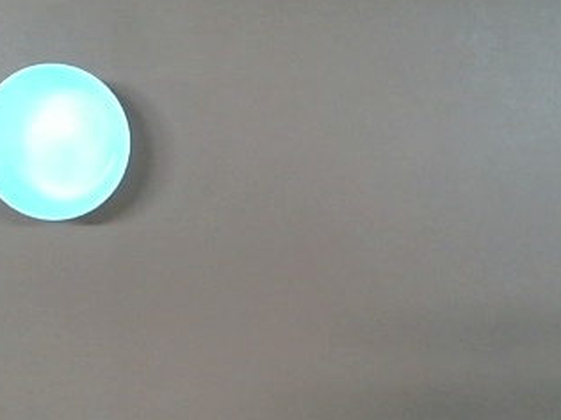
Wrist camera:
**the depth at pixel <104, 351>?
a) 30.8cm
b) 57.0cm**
b

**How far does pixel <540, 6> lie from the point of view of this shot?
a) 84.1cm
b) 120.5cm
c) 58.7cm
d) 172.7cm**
c

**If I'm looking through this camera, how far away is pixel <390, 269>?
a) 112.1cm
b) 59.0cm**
b

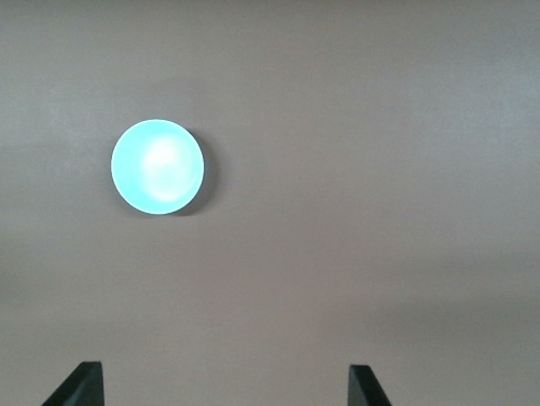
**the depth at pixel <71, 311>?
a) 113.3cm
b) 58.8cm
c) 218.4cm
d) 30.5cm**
b

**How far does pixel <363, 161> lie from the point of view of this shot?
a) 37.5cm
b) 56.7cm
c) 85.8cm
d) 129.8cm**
b

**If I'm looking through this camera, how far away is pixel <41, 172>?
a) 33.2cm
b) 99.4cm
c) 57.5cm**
c

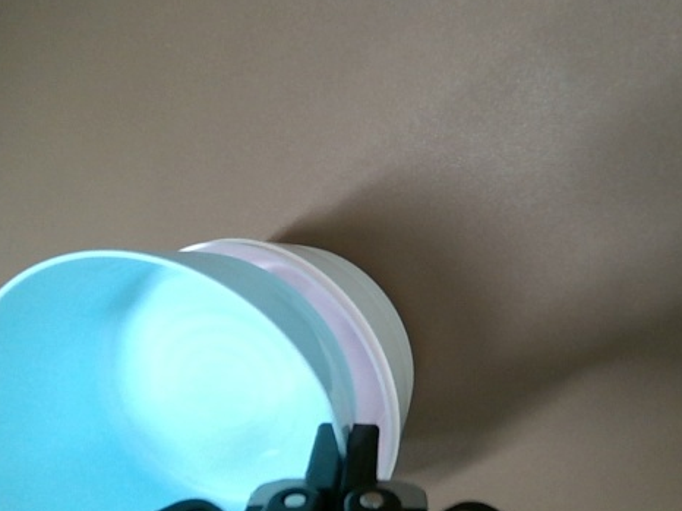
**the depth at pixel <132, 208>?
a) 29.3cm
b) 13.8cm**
a

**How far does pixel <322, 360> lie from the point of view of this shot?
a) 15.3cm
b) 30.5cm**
a

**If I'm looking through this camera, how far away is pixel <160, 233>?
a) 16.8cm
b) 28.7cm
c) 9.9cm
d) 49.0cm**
b

